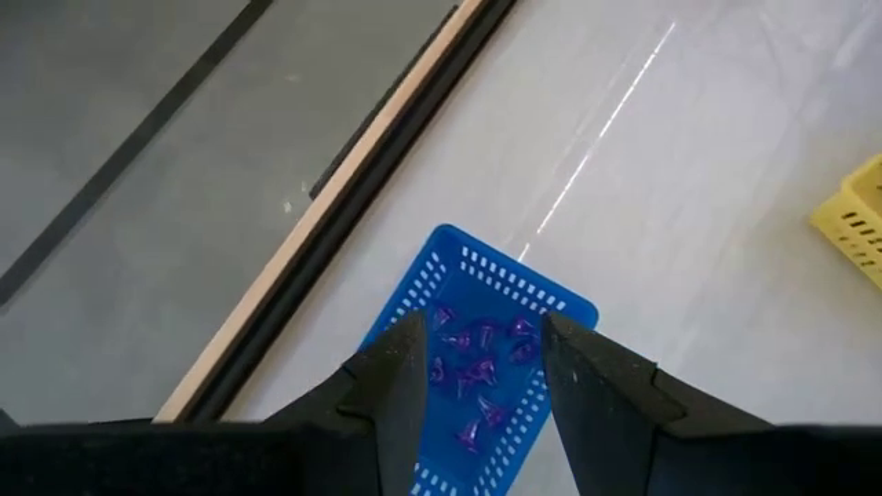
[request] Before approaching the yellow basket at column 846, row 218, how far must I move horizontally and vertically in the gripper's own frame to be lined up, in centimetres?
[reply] right 25 cm and down 2 cm
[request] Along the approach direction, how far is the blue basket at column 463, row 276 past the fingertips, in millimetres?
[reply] approximately 202 mm
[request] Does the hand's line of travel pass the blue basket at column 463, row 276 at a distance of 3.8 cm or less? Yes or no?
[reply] no
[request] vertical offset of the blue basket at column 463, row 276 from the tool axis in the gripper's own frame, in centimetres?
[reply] down 7 cm
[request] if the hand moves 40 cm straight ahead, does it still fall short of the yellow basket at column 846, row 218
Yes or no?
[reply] no
